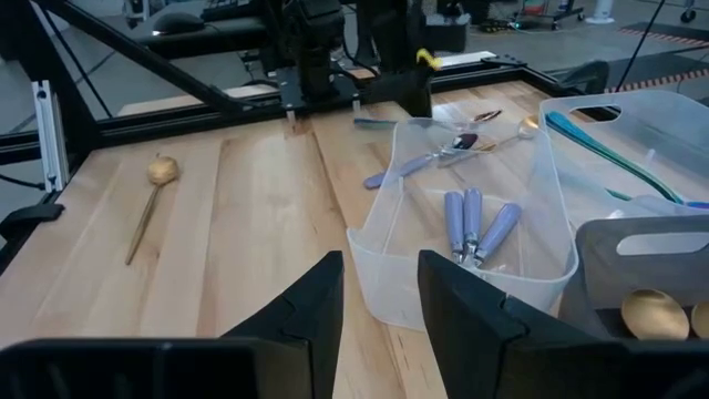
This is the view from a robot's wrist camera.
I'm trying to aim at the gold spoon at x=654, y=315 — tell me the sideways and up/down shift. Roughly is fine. Right 195mm / down 102mm
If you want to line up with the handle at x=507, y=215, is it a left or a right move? Right
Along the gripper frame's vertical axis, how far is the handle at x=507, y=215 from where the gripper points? Down 78mm
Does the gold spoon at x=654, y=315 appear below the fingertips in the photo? Yes
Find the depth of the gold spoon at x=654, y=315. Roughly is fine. 242mm
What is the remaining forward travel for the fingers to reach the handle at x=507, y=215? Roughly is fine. 222mm
